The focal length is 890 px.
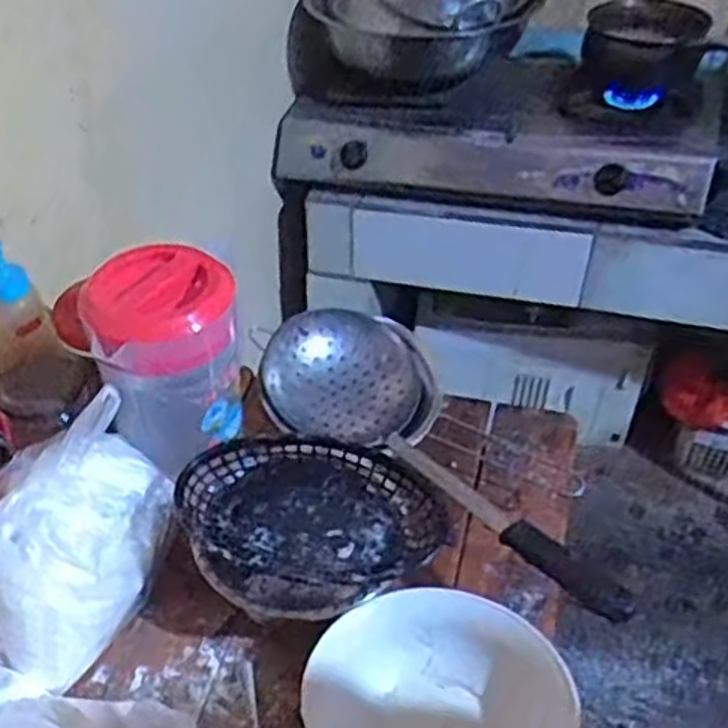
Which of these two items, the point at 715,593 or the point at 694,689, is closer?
the point at 694,689

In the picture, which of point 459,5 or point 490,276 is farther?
point 490,276

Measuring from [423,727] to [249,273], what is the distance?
1197 mm

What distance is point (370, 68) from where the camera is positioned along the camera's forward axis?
1.625 metres

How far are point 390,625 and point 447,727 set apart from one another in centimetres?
8.8

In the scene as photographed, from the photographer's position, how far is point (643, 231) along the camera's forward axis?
1.571 meters

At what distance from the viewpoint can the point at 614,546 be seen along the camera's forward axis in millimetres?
1805

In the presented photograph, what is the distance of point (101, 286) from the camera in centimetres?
70.6

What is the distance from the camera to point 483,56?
62.95 inches

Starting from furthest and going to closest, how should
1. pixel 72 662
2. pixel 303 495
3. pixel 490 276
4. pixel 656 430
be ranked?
1. pixel 656 430
2. pixel 490 276
3. pixel 303 495
4. pixel 72 662

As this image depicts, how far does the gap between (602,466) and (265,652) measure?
1453 millimetres

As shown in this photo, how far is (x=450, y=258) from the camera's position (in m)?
1.709

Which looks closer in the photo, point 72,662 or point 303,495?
point 72,662

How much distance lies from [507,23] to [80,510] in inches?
45.40

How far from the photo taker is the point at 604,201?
5.197 ft

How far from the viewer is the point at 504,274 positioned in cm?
169.8

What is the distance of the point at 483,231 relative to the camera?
1658 millimetres

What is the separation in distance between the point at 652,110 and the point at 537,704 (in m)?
1.328

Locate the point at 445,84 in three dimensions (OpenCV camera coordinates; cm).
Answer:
(13.2, -47.8, 163.6)

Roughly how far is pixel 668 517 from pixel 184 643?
58.82 inches

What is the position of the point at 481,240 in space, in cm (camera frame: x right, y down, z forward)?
(20.1, -21.5, 166.8)

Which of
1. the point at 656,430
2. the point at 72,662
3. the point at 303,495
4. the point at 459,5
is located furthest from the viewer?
the point at 656,430

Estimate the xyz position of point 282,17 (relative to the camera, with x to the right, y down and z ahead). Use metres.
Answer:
(-0.150, -0.600, 1.615)
